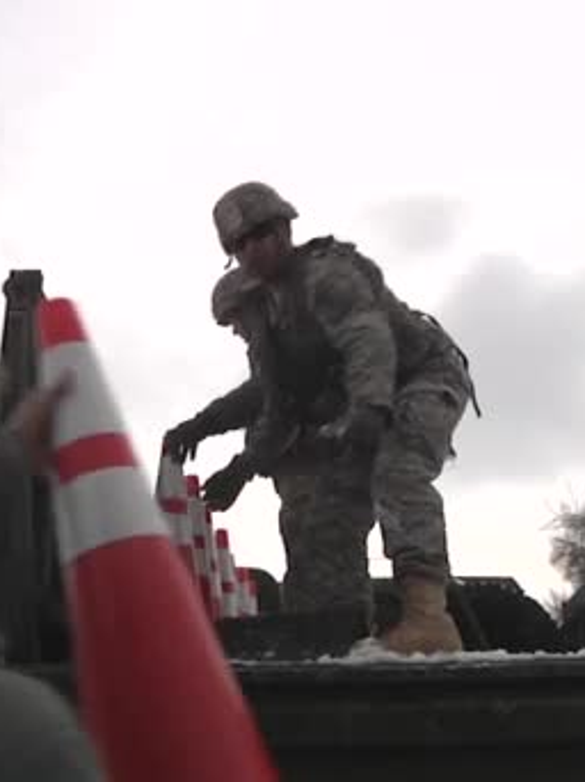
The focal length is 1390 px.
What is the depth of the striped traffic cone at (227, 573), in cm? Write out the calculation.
Edge pixels: (224, 528), (231, 617)
Physical span ≈ 37.9 cm
Span in pixels = √((231 − 224)² + (617 − 528)²) = 89 px
Distance from the camera = focal length × physical span ÷ span in pixels = 1390 × 37.9 ÷ 89 = 591.9 cm
